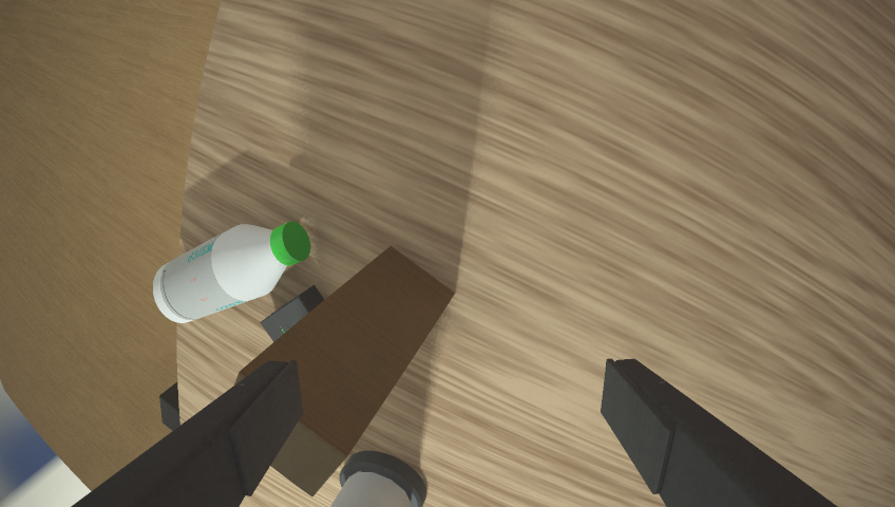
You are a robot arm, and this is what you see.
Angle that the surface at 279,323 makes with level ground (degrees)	0
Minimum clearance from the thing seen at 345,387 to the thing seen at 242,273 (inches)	1.7
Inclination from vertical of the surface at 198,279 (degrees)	80
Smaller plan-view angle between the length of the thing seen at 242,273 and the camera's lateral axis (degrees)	23
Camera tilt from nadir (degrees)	25
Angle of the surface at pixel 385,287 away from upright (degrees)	0
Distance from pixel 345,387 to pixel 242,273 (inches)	6.2
